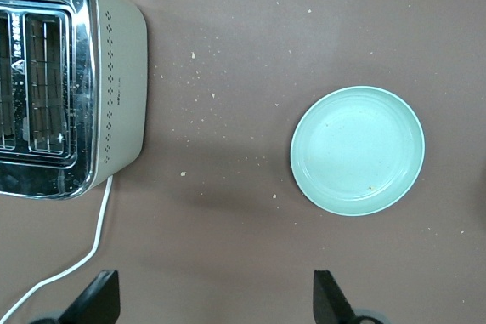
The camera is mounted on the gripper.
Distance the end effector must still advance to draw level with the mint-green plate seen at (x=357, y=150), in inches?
13.7 in
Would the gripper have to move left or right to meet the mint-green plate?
Right
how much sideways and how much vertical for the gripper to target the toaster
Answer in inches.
Left: 7.9 in, up: 5.4 in
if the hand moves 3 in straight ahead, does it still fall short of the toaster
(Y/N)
Y
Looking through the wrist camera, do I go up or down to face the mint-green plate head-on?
Up
